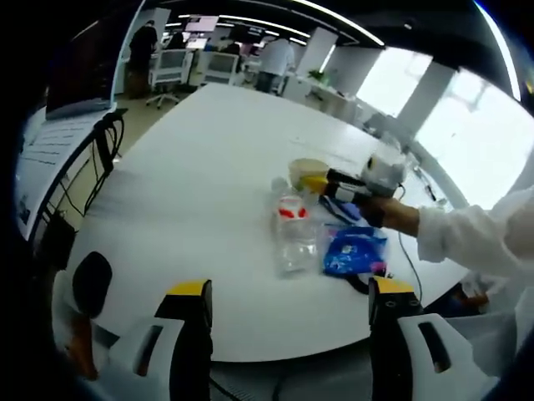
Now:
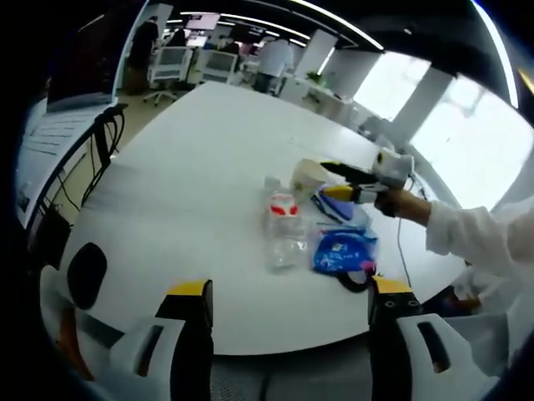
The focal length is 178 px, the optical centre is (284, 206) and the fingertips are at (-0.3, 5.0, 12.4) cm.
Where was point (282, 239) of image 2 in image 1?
[291, 243]
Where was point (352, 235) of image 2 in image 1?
[362, 236]
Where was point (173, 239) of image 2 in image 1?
[177, 244]
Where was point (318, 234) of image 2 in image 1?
[327, 236]
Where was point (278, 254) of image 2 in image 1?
[287, 258]
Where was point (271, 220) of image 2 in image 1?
[279, 224]
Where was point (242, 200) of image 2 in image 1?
[249, 203]
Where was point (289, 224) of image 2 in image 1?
[298, 227]
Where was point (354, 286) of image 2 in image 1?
[364, 289]
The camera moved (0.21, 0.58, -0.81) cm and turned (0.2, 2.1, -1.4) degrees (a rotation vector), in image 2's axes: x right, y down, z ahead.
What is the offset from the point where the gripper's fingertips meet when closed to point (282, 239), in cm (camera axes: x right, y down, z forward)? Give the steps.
Same point in image 1: (291, 243)
Lens distortion: small
With the camera's turn undone = (291, 243) rotated by (-0.2, -2.1, 1.4) degrees = (284, 244)
Parallax in y = 244 - 239 = 5 px, too small to triangulate
Depth by eye ≈ 28.3 cm
Right of the camera = (x - centre x) · depth / focal length = (282 - 284) · 28.3 / 178 = -0.3 cm
Down from the camera = (y - centre y) · depth / focal length = (239 - 206) · 28.3 / 178 = 5.2 cm
Offset = (right, down, depth) - fingertips = (-0.3, 5.2, 28.3) - (-0.3, 5.0, 12.4) = (0.0, 0.2, 15.9) cm
Between the fingers? no
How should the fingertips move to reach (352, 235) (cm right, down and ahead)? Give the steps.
Same point in image 1: (362, 236)
Lens distortion: small
With the camera's turn undone = (362, 236) rotated by (-0.2, -2.1, 1.4) degrees = (354, 238)
Parallax in y = 238 - 235 = 3 px, too small to triangulate
Depth by eye ≈ 32.5 cm
Right of the camera ≈ 13.3 cm
Down from the camera ≈ 5.5 cm
Offset = (right, down, depth) - fingertips = (13.3, 5.5, 32.5) - (-0.3, 5.0, 12.4) = (13.6, 0.5, 20.1) cm
Between the fingers? no
